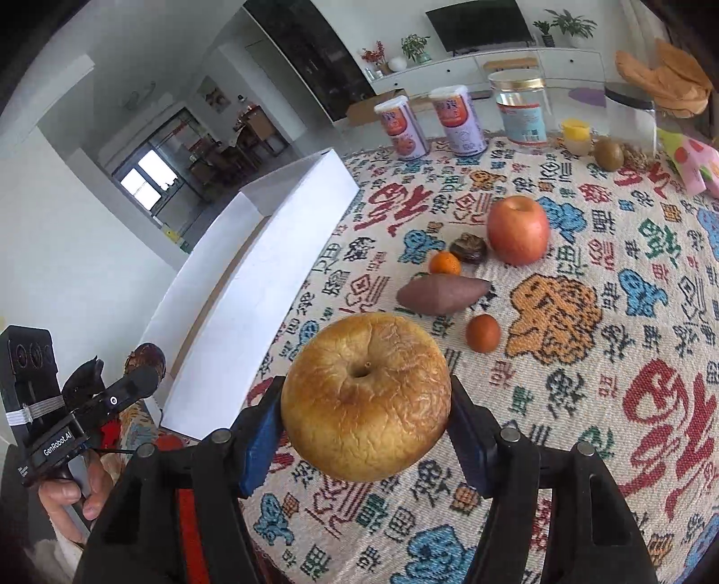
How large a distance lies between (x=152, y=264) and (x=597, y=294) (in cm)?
228.6

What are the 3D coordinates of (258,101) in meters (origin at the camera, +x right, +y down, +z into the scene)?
(-1.596, -3.154, 3.106)

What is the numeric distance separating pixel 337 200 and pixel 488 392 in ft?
1.245

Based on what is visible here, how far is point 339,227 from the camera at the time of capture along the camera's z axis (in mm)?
445

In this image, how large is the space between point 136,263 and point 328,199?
1.886 m

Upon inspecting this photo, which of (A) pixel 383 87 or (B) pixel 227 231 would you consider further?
(A) pixel 383 87

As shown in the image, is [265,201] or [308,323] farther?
[265,201]

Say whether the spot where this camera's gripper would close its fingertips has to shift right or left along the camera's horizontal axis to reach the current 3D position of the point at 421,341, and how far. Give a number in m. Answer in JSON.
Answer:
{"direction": "right", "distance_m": 0.019}

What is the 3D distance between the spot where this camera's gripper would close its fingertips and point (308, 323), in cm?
23.3

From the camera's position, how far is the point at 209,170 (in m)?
4.063

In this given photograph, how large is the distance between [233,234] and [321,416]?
63.0cm

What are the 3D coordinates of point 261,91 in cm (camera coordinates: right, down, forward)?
(-154.2, -329.9, 301.2)

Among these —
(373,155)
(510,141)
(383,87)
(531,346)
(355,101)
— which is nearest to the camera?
(531,346)

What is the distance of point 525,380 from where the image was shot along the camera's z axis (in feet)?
0.616

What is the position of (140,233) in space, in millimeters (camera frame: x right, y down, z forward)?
(-2544, -869, 2322)

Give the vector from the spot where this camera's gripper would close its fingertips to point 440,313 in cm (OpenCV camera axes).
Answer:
(6.8, -3.3, 11.5)

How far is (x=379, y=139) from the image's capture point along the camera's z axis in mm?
2057

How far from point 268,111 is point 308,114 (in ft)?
2.121

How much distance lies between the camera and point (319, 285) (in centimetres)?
38.3

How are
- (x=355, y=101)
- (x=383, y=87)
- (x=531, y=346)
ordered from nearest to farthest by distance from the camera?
(x=531, y=346) < (x=383, y=87) < (x=355, y=101)

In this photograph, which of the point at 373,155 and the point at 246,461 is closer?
the point at 246,461

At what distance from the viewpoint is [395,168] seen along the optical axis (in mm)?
468

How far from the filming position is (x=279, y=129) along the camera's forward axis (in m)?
3.528

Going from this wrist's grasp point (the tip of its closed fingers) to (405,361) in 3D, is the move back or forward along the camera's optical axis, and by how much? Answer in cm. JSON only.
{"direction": "back", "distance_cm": 3.9}

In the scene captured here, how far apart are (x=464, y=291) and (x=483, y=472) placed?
0.191 metres

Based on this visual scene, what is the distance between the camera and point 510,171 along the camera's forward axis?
0.323 metres

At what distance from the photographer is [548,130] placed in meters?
0.283
